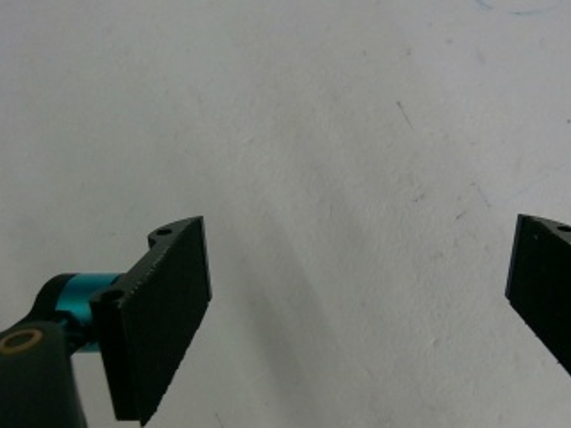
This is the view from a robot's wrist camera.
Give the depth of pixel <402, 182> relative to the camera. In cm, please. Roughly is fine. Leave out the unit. 18
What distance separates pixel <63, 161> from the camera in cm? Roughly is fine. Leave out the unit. 17
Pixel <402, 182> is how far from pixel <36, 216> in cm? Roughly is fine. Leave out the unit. 16
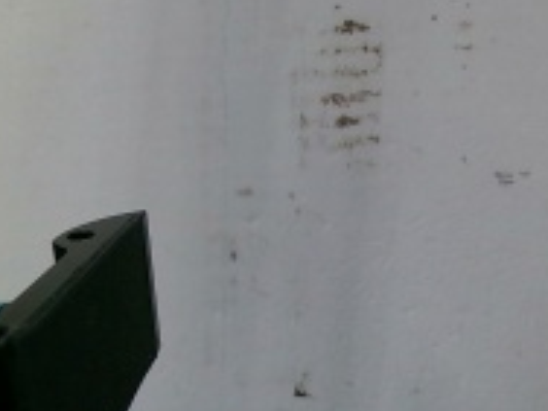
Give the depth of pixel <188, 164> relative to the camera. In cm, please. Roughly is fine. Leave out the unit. 32
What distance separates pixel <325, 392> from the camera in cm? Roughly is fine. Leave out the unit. 31
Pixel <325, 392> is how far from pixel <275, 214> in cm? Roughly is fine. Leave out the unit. 9
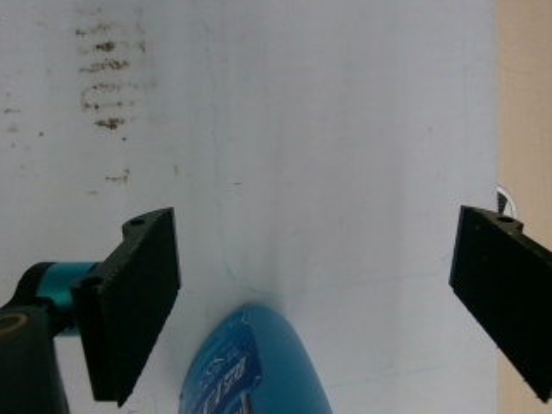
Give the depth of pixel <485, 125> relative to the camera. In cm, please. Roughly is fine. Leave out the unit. 27
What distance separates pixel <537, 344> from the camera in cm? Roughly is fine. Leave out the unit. 7
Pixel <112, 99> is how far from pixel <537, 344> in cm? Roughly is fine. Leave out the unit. 23
